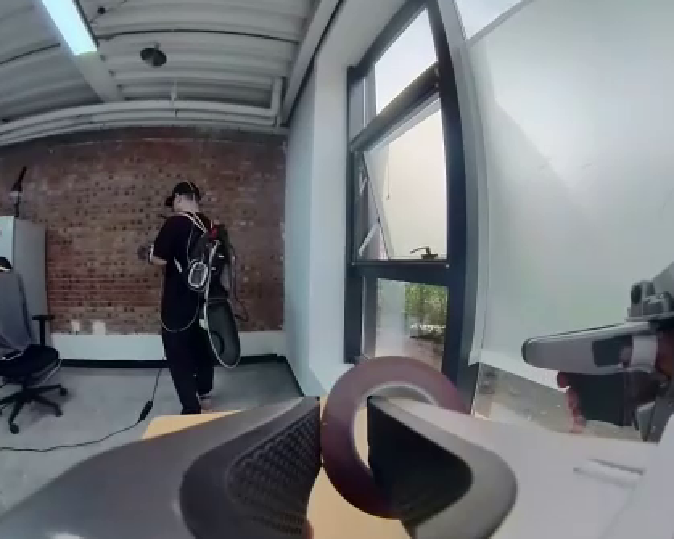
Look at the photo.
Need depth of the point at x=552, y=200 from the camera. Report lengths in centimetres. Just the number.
54.7

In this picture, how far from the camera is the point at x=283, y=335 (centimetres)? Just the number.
267.8

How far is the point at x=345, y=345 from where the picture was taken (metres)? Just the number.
1.662

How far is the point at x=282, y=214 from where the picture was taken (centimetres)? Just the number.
262.5

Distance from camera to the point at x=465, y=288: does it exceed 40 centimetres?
yes

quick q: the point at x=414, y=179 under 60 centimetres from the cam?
no

